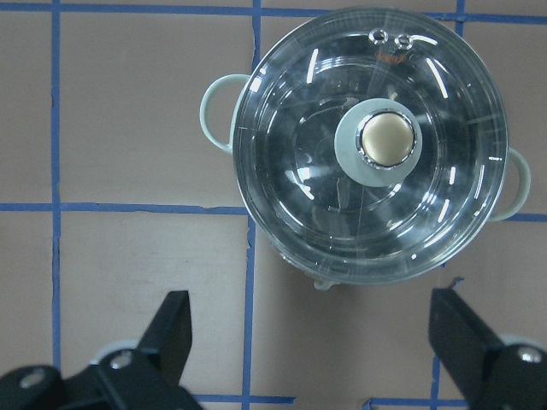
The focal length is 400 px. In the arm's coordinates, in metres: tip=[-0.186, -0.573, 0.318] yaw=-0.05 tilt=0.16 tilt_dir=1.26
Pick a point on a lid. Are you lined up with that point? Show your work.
Lid: pixel (371, 127)
Going straight down, the gripper lands at: (289, 233)
Error right in the picture ≈ 0.057 m
Error up in the picture ≈ 0.085 m
Picture right, in the arm's axes = (cos(yaw), sin(yaw)) = (cos(-0.05), sin(-0.05)) = (0.999, -0.050)
Picture up, in the arm's axes = (-sin(yaw), cos(yaw)) = (0.050, 0.999)
Move = error right × picture right + error up × picture up = 0.057 × (0.999, -0.050) + 0.085 × (0.050, 0.999) = (0.061, 0.082) m
New position = tip + move = (-0.186, -0.573) + (0.061, 0.082) = (-0.125, -0.491) m
Length of the move = √(0.061² + 0.082²) = 0.102 m
Lined up (within 0.02 m)? 0.102 ≥ 0.02, so no
